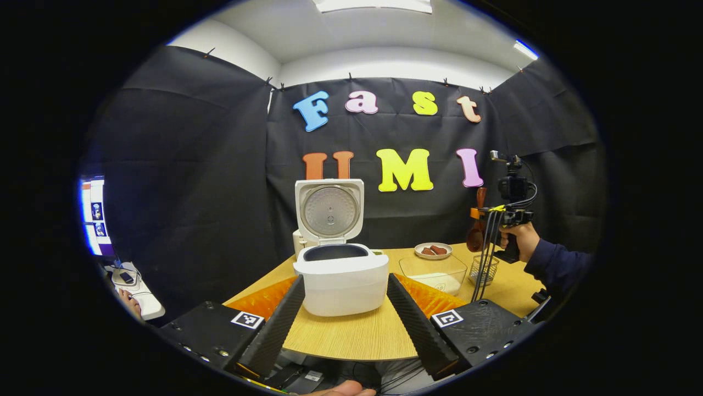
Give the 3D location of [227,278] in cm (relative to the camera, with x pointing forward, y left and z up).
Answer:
(69.2, 68.0, -48.1)

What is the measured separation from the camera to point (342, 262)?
35.9 centimetres

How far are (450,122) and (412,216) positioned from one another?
800mm

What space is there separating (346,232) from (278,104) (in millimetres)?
1155

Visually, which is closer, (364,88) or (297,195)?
(297,195)

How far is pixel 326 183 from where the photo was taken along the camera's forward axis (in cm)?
54.8

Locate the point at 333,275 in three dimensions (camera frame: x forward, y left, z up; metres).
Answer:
(0.318, 0.036, -0.169)

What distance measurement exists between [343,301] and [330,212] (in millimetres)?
323

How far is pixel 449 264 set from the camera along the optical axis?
616 millimetres

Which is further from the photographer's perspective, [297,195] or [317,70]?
[317,70]

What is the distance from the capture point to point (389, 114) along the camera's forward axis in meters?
1.016

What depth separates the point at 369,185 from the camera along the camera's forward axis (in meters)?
1.038

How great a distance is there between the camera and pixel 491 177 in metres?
0.921

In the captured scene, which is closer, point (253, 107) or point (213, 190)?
point (213, 190)

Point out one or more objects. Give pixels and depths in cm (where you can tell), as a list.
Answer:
- wire chopstick holder [485, 270]
- clear container [434, 272]
- small plate [433, 250]: 79.9 cm
- wooden spoon [475, 231]: 39.7 cm
- bench [357, 335]
- rice cooker [340, 278]: 32.1 cm

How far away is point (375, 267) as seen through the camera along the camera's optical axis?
1.102ft

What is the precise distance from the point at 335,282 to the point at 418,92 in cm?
137.1

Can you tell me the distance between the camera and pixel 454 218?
96.5cm
